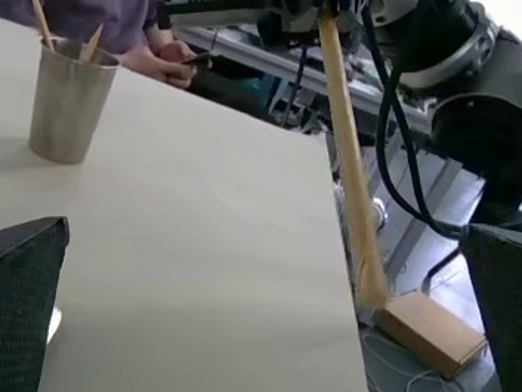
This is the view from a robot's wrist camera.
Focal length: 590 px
**Should a planner that only sees the right half of the picture be able to grasp the cup?**
No

**Taking max over x of the image's centre point and the cup, which would be picked, the object or the centre?**
The centre

